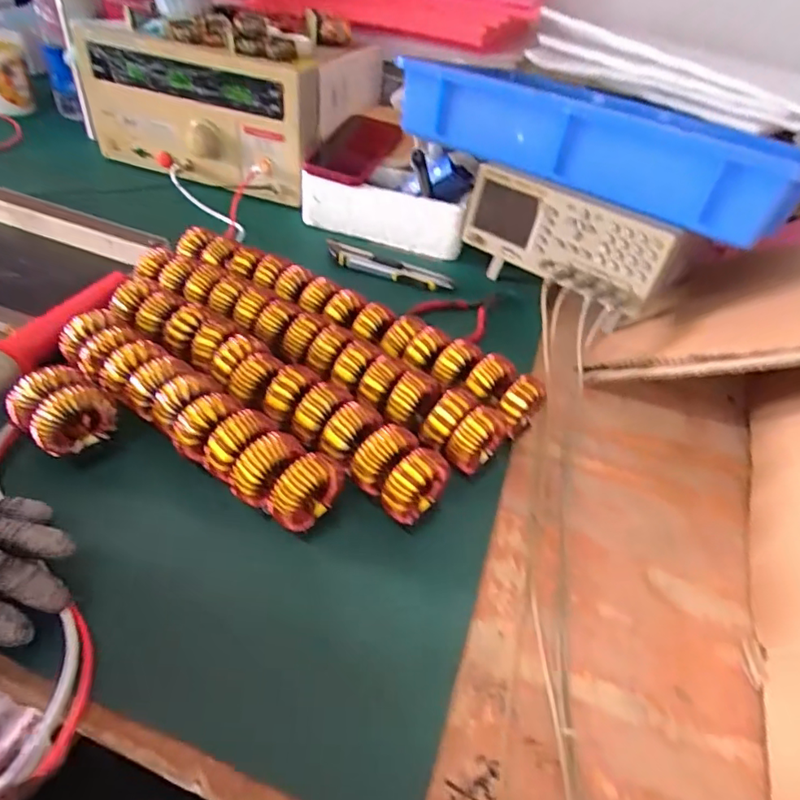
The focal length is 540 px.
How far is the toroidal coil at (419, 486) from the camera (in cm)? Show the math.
Endpoints: (442, 456), (387, 514)
True size ≈ 5.3 cm
Apparent size = √((442 - 387)² + (514 - 456)²) = 80 px
Depth = focal length · true size / apparent size = 540 · 5.3 / 80 = 35.8 cm
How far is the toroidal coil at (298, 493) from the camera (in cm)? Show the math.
Endpoints: (330, 460), (278, 524)
True size ≈ 5.3 cm
Apparent size = √((330 - 278)² + (524 - 460)²) = 82 px
Depth = focal length · true size / apparent size = 540 · 5.3 / 82 = 34.9 cm
